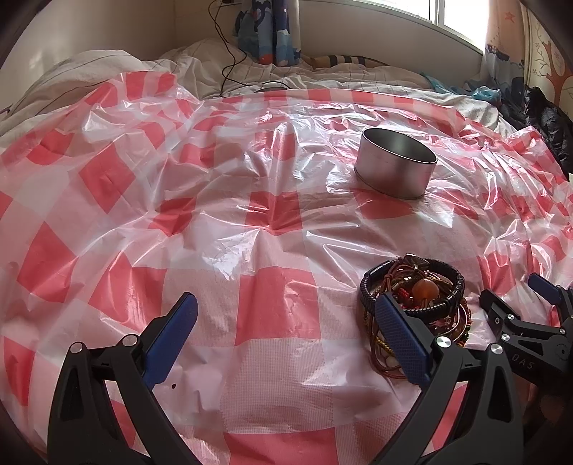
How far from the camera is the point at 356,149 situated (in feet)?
0.994

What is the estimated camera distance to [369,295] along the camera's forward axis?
12.9cm

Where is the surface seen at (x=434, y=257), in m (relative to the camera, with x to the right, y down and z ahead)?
(0.134, 0.022, 0.163)

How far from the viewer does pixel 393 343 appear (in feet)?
0.266

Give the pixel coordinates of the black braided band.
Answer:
(412, 286)

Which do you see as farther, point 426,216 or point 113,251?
point 426,216

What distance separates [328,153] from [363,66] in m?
0.865

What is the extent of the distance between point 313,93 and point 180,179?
0.429 m

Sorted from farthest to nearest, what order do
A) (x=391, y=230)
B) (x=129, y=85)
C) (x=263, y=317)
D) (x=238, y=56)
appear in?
1. (x=238, y=56)
2. (x=129, y=85)
3. (x=391, y=230)
4. (x=263, y=317)

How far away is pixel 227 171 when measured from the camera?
0.770 ft

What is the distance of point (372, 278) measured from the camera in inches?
5.65

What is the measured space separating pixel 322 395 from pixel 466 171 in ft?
1.189

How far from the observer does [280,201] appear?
0.225 meters

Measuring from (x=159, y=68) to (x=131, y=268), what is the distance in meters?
0.557

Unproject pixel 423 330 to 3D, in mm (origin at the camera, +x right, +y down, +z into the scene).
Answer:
(57, 40, 71)

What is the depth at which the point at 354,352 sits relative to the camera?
0.110m

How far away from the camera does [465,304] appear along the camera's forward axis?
11.3 cm

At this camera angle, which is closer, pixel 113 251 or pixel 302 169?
pixel 113 251
